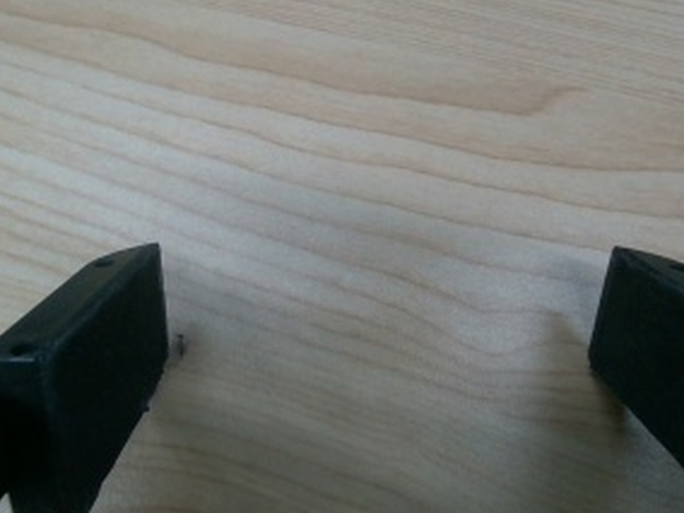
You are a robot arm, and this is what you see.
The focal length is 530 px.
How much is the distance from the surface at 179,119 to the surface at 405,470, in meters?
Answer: 0.10m
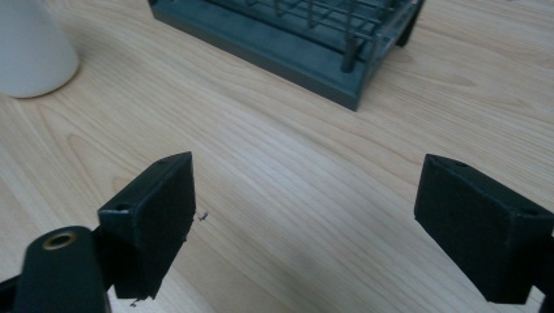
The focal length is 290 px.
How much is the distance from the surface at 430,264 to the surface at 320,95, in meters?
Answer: 0.13m
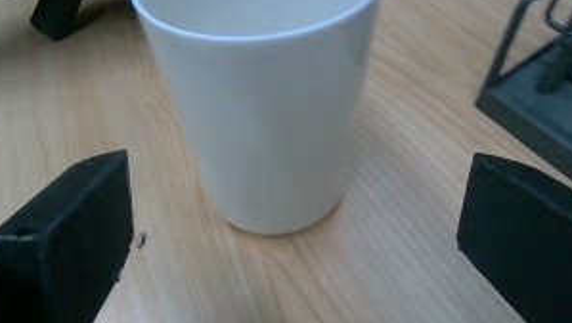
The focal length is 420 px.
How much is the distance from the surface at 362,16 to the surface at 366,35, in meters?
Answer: 0.01m
